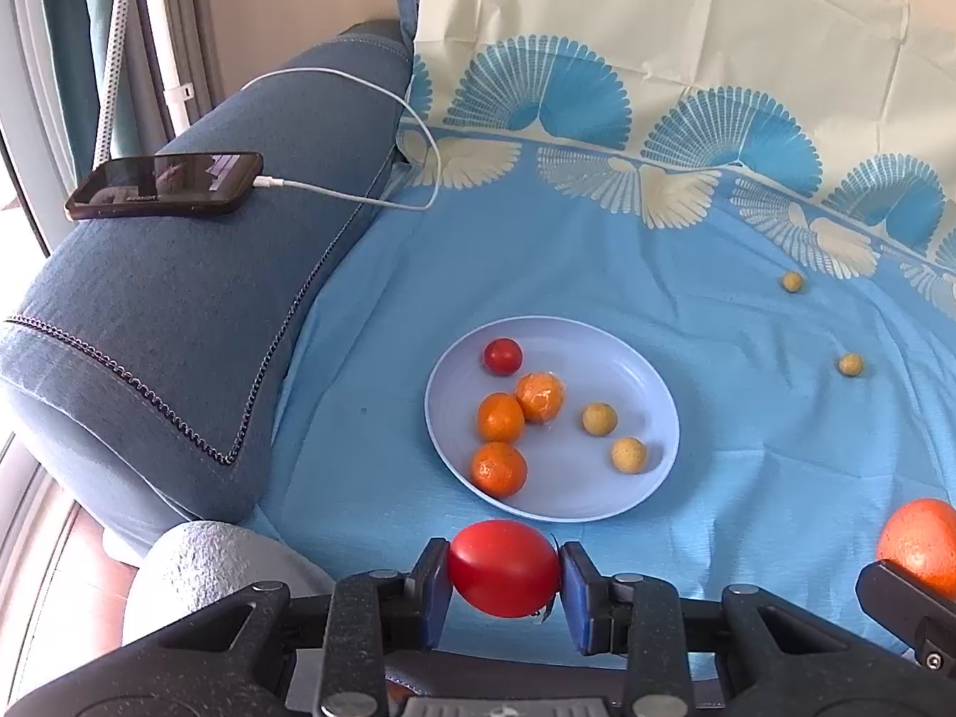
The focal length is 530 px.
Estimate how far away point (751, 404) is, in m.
0.454
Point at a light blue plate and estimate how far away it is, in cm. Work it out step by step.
Position in the image: (572, 477)
Edges: (424, 403), (679, 435)
Apparent span = sqrt((679 - 424)^2 + (435 - 403)^2) = 257 px
Actual span: about 19.8 cm
Distance from the camera = focal length * actual span / apparent span = 530 * 19.8 / 257 = 40.8 cm
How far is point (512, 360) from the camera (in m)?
0.430
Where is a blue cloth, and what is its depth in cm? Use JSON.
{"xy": [797, 461], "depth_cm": 41.7}
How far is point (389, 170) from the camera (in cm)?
62.0
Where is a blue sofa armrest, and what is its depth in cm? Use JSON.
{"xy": [142, 358], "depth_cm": 25.3}
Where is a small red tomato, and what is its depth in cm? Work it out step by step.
Position in the image: (501, 564)
Edges: (503, 520), (503, 617)
Apparent span = 617 - 520 = 97 px
Actual span: about 2.6 cm
Distance from the camera = focal length * actual span / apparent span = 530 * 2.6 / 97 = 14.2 cm
